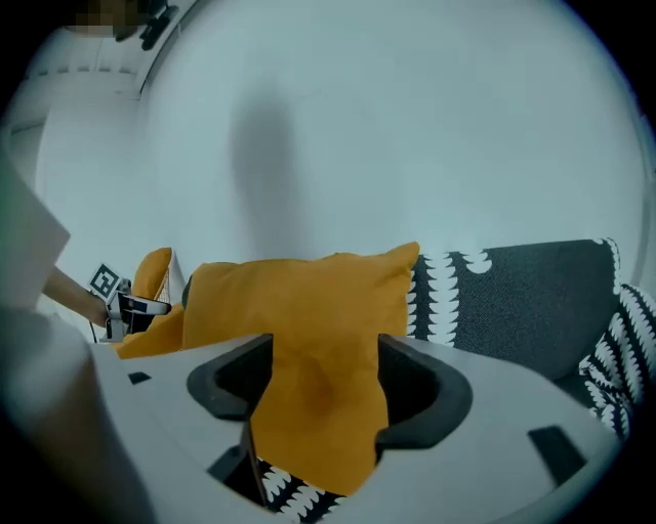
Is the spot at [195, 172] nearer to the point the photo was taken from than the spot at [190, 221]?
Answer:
Yes
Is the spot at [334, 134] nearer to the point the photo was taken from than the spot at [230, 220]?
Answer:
Yes
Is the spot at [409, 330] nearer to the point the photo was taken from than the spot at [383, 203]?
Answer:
Yes
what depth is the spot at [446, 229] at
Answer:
23.9 cm
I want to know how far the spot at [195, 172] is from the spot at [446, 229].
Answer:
80.5 cm
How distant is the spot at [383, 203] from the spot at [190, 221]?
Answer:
76.8 cm
